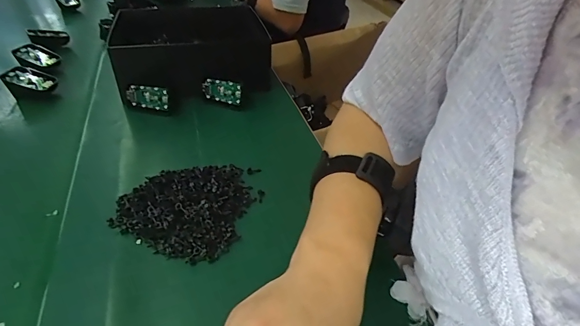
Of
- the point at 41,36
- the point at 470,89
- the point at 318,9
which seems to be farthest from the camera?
the point at 318,9

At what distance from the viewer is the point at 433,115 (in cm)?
27.9

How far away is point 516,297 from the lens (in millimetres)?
148

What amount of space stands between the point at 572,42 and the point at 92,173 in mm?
592

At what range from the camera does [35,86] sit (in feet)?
1.748

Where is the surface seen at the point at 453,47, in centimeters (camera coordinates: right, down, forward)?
(10.4, -7.4, 23.0)

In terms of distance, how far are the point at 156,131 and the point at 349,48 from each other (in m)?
0.742

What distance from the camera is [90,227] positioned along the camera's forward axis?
1.962 feet

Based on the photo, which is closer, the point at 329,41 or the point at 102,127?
the point at 102,127

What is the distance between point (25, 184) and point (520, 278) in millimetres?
1452

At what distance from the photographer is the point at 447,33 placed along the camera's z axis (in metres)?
0.228

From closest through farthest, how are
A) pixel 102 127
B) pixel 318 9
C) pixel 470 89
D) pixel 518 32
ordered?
pixel 518 32 < pixel 470 89 < pixel 102 127 < pixel 318 9

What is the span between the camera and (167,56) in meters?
0.537

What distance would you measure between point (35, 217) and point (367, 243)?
1.413 m

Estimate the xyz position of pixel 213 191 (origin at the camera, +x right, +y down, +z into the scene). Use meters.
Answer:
(-0.081, 0.030, 0.380)

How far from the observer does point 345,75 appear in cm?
111.8

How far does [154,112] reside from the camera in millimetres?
508

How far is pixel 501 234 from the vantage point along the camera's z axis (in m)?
0.155

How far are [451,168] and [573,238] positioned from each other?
62 millimetres

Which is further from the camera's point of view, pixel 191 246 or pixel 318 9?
pixel 318 9

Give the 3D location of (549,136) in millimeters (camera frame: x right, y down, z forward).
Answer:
(111, -11, 154)

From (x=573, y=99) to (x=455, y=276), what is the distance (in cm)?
9.3

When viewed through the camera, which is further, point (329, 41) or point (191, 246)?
point (329, 41)
